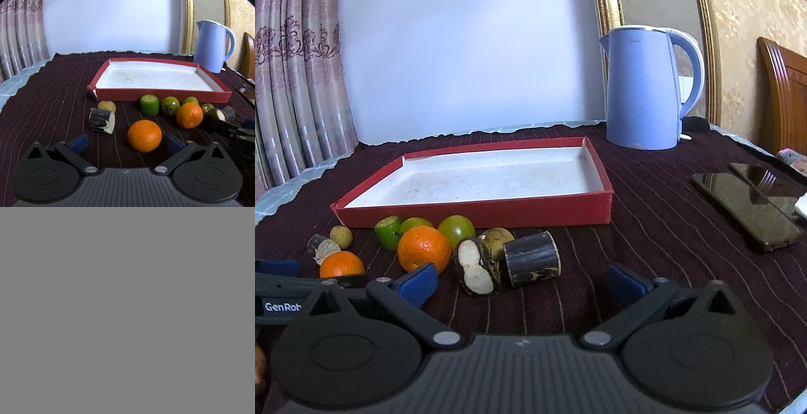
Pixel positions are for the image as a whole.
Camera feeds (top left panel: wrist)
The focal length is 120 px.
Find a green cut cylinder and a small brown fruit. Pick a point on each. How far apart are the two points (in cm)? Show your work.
Green cut cylinder: at (149, 106), depth ≈ 19.4 cm
Small brown fruit: at (106, 106), depth ≈ 18.9 cm
Gap across the image ≈ 6.9 cm
Depth gap = 19.4 − 18.9 = 0.5 cm
Straight-line distance = √(gap across the image² + depth gap²) = √(6.9² + 0.5²) = 6.9 cm
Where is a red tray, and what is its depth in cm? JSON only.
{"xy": [159, 95], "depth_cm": 21.1}
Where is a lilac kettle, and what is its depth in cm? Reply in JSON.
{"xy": [213, 47], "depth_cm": 36.4}
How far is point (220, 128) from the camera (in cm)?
13.3
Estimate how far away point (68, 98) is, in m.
0.246
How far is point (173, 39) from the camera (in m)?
0.774
